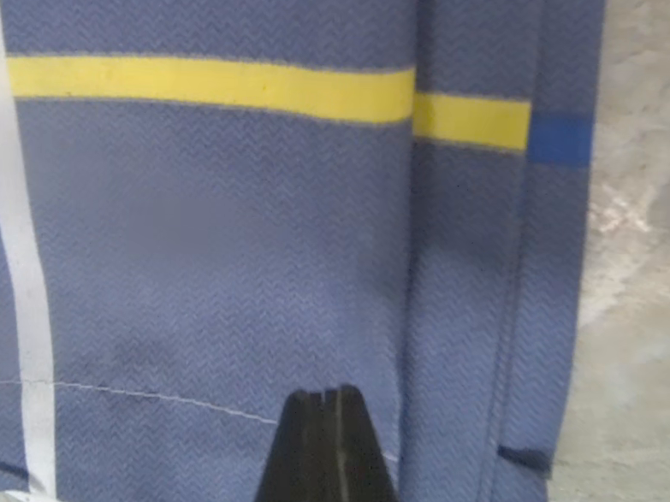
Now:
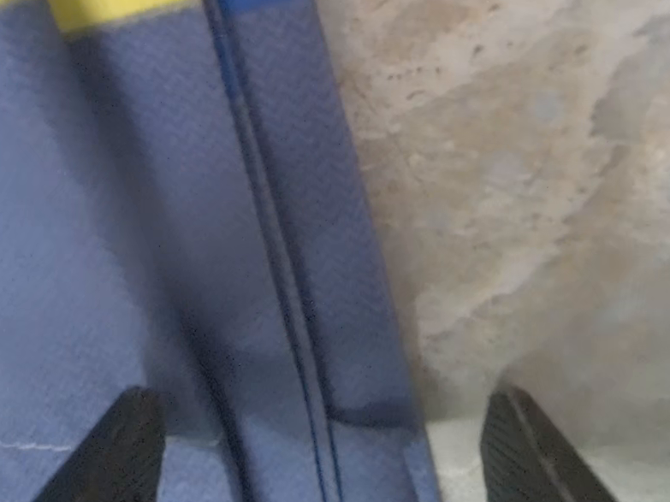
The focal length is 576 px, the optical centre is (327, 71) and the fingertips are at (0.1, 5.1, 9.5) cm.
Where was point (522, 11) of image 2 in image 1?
[606, 137]
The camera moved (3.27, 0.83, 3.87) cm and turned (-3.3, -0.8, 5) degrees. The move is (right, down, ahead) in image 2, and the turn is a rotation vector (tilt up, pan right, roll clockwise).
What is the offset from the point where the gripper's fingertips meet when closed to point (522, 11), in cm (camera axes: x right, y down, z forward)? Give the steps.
Same point in image 1: (606, 137)
Lens distortion: small
Corrected for the turn = (606, 137) rotated by (3.3, 0.8, -5) degrees = (618, 79)
Parallax in x = 618 - 522 = 96 px
Pixels from centre = 618 - 327 = 291 px
Depth = (focal length * move right - pixels from centre * move ahead) / parallax = (576 * 3.27 - 291 * 3.87) / 96 = (1883.52 - 1126.17) / 96 = 757.35 / 96 = 7.9 cm
Right of the camera = (x - centre x) * depth / focal length = (522 - 327) * 7.9 / 576 = 2.7 cm
Down from the camera = (y - centre y) * depth / focal length = (11 - 71) * 7.9 / 576 = -0.8 cm
From the fingertips = (right, down, depth) - fingertips = (2.7, -0.8, 7.9) - (0.1, 5.1, 9.5) = (2.6, -5.9, -1.6) cm
Would closing now pinch that exact spot? no
